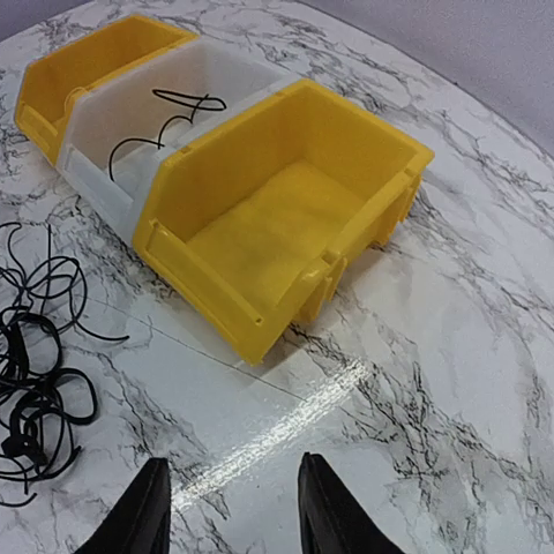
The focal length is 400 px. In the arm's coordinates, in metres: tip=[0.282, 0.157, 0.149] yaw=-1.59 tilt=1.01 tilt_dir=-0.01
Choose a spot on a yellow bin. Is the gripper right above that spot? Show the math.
Yellow bin: at (257, 214)
Where the gripper would land: (241, 487)
Offset right in the image ~ 0.018 m
Offset up in the image ~ 0.196 m
Image right, in the arm's axes = (cos(yaw), sin(yaw)) = (cos(-1.59), sin(-1.59)) = (-0.019, -1.000)
Image up, in the arm's axes = (-sin(yaw), cos(yaw)) = (1.000, -0.019)
Move = offset right * image right + offset up * image up = 0.018 * (-0.019, -1.000) + 0.196 * (1.000, -0.019) = (0.196, -0.022) m
New position = tip + move = (0.282, 0.157) + (0.196, -0.022) = (0.478, 0.135) m
Length of the move = sqrt(0.196**2 + (-0.022)**2) = 0.197 m
Lined up (within 0.02 m)? 0.197 >= 0.02, so no
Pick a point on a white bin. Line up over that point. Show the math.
White bin: at (119, 110)
Where the gripper would land: (241, 487)
Offset right in the image ~ -0.095 m
Offset up in the image ~ 0.281 m
Image right, in the arm's axes = (cos(yaw), sin(yaw)) = (cos(-1.59), sin(-1.59)) = (-0.019, -1.000)
Image up, in the arm's axes = (-sin(yaw), cos(yaw)) = (1.000, -0.019)
Move = offset right * image right + offset up * image up = -0.095 * (-0.019, -1.000) + 0.281 * (1.000, -0.019) = (0.283, 0.090) m
New position = tip + move = (0.282, 0.157) + (0.283, 0.090) = (0.565, 0.247) m
Length of the move = sqrt(0.283**2 + 0.090**2) = 0.297 m
Already lined up (within 0.02 m)? 0.297 >= 0.02, so no
